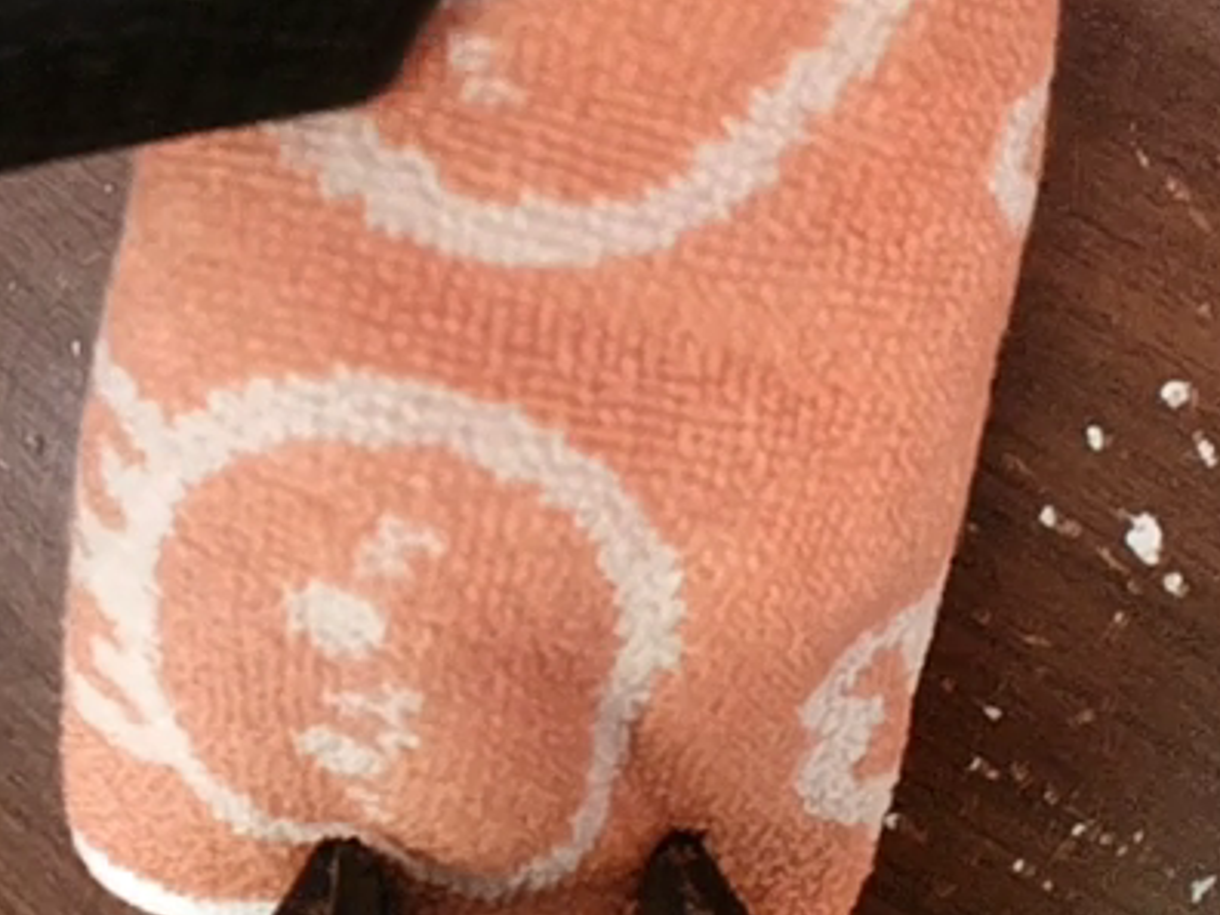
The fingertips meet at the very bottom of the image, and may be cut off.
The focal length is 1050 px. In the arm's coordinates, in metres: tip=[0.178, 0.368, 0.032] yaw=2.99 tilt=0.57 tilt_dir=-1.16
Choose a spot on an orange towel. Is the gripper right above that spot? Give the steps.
Orange towel: at (534, 414)
Where the gripper would land: (509, 882)
Gap right in the picture ≈ 0.011 m
Gap up in the picture ≈ 0.047 m
Picture right, in the arm's axes = (cos(yaw), sin(yaw)) = (cos(2.99), sin(2.99)) = (-0.989, 0.151)
Picture up, in the arm's axes = (-sin(yaw), cos(yaw)) = (-0.151, -0.989)
Move = gap right × picture right + gap up × picture up = 0.011 × (-0.989, 0.151) + 0.047 × (-0.151, -0.989) = (-0.018, -0.045) m
Target = tip + move = (0.178, 0.368) + (-0.018, -0.045) = (0.160, 0.323) m
Distance to move = √((-0.018)² + (-0.045)²) = 0.048 m
Lined up (within 0.02 m)? 0.048 ≥ 0.02, so no
